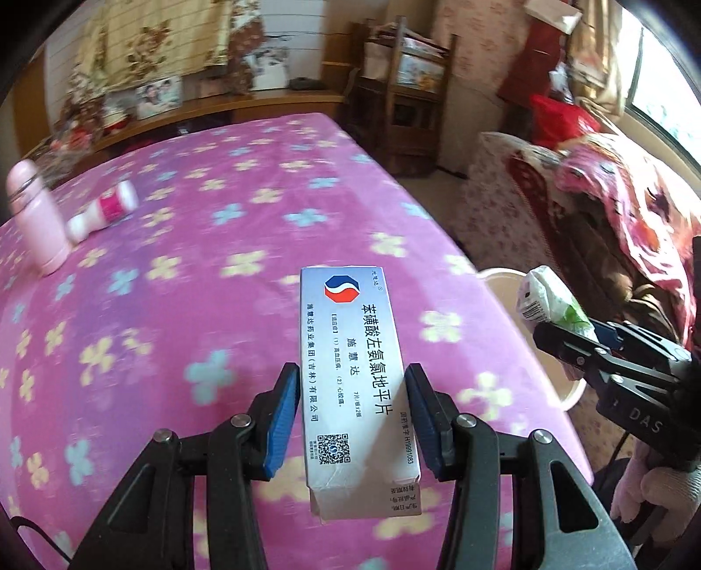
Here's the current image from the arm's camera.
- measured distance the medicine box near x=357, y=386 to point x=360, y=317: 3.2 cm
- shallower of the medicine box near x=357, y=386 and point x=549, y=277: the medicine box near x=357, y=386
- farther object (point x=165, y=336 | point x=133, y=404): point x=165, y=336
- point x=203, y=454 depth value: 6.3 cm
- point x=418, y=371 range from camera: 10.3 cm
